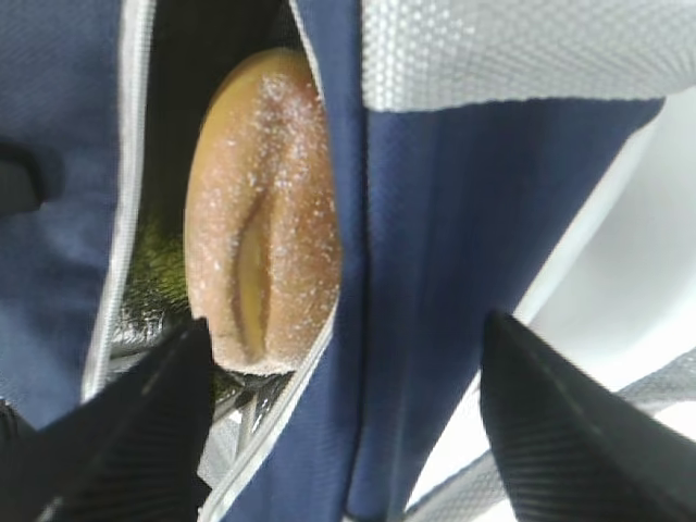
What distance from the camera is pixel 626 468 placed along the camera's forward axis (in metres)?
0.07

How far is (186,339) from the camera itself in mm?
103

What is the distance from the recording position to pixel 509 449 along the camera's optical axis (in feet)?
0.33

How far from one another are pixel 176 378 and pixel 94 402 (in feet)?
0.05

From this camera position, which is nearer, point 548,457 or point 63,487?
point 63,487

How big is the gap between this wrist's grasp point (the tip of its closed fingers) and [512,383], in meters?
0.04

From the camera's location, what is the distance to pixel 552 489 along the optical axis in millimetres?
82

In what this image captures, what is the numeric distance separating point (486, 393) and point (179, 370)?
62mm

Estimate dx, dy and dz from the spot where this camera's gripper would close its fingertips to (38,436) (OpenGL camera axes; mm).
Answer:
(-42, -2, 47)

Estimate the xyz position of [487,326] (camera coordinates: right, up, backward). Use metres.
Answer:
(0.029, -0.018, -0.112)

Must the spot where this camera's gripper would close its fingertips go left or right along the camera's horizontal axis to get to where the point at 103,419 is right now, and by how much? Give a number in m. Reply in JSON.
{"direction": "left", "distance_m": 0.035}

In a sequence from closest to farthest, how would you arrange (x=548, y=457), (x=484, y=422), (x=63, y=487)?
(x=63, y=487), (x=548, y=457), (x=484, y=422)

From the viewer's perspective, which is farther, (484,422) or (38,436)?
(484,422)

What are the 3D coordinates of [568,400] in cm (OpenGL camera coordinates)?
(3.3, -2.5, -8.3)

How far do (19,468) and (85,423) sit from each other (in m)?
0.01

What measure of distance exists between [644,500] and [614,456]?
0.40 inches

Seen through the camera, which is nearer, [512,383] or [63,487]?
[63,487]

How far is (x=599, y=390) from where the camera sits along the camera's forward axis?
0.282ft

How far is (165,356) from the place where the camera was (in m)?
0.10

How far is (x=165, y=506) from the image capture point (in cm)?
9.0

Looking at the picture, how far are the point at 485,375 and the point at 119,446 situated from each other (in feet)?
0.23

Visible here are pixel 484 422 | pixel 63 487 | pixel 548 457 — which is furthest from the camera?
pixel 484 422

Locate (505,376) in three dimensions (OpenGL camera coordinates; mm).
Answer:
(29, -26, -102)

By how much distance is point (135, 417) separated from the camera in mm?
79

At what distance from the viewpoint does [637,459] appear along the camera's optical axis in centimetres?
6.7

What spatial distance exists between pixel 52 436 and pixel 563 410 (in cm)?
7.4
